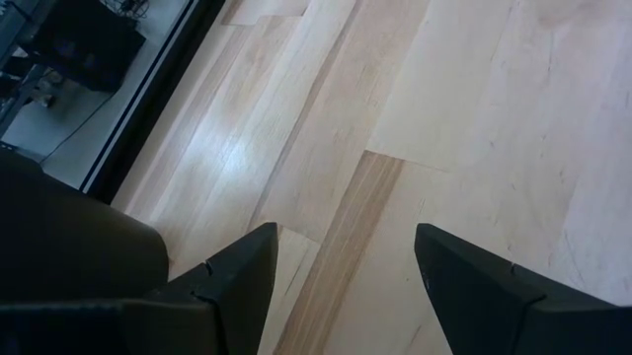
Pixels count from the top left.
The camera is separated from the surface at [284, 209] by 17.4cm.
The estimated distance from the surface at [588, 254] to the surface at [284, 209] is 13.0cm.
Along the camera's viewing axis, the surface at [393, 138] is 16.0cm out.
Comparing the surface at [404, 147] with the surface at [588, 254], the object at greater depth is the surface at [404, 147].
